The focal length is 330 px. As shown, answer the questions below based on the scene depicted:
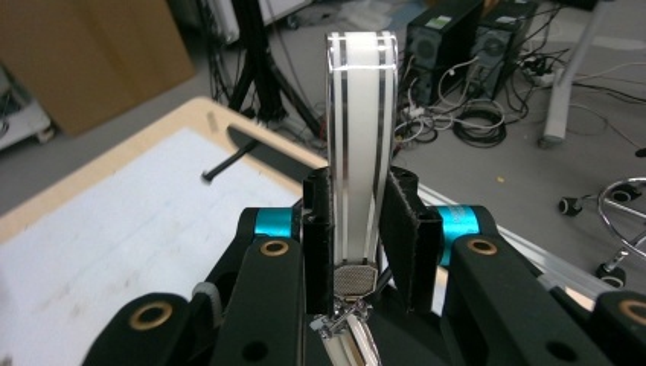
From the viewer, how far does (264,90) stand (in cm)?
140.4

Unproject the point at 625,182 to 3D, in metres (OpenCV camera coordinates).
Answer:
(0.936, -0.001, 1.016)

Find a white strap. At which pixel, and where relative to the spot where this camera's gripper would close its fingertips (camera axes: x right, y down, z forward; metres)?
(363, 115), offset (0.002, -0.025, -0.023)

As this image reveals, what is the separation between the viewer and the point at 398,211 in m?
0.086

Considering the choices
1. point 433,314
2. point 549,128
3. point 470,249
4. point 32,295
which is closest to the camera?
point 470,249

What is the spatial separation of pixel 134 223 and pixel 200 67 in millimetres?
1761

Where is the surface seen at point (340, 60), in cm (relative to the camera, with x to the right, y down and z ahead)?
(0.5, -3.2, 8.5)

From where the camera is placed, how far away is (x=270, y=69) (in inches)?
53.12

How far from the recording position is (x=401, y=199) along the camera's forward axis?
0.085 metres

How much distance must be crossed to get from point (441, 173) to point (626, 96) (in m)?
0.971

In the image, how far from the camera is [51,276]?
0.393 metres

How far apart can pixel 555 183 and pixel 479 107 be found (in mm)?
467

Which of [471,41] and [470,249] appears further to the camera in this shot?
[471,41]

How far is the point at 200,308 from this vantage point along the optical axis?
0.197 feet

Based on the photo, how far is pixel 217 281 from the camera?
6.8 cm

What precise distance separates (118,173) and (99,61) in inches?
53.58

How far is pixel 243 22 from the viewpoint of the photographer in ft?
3.976

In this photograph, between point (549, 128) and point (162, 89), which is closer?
point (549, 128)
